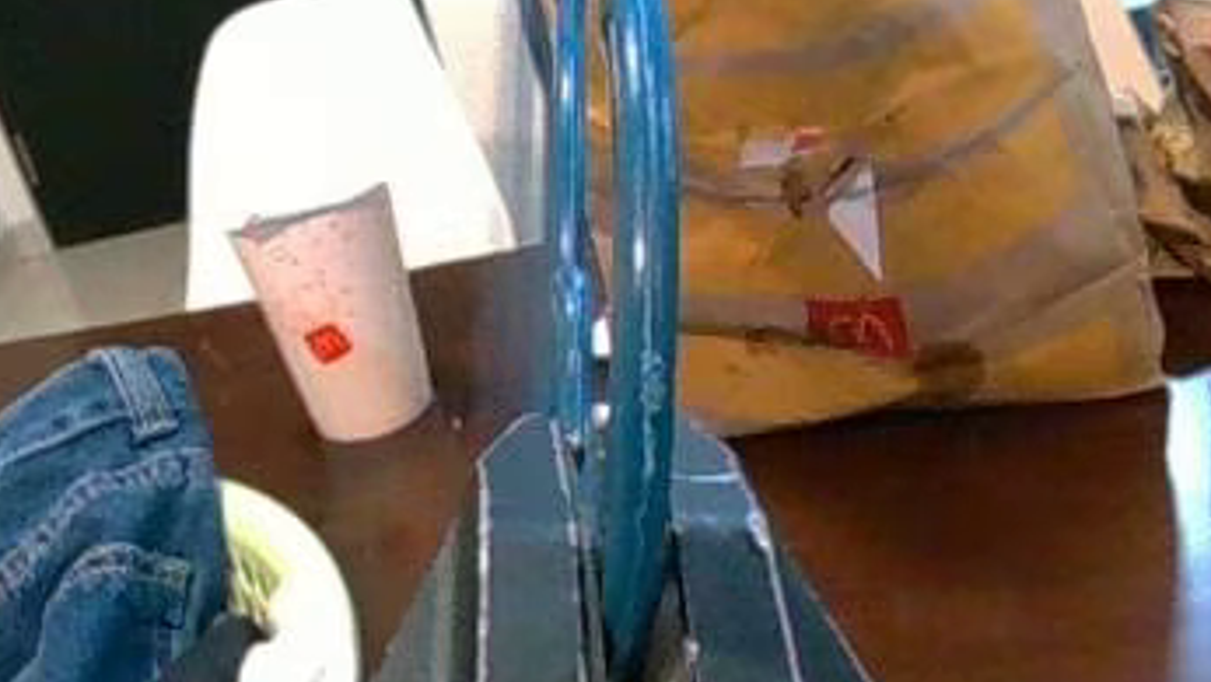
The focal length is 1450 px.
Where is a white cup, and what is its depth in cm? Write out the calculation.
Location: (327, 267)
Edge pixels: (309, 211), (370, 437)
Size in the image = √((370 − 309)² + (437 − 211)²) = 234 px
Real size ≈ 11.1 cm
Distance from the camera = focal length × real size / size in the image = 1450 × 11.1 / 234 = 68.8 cm
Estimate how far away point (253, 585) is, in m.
0.43
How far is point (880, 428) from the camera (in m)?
0.56
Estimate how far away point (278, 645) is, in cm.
38.0
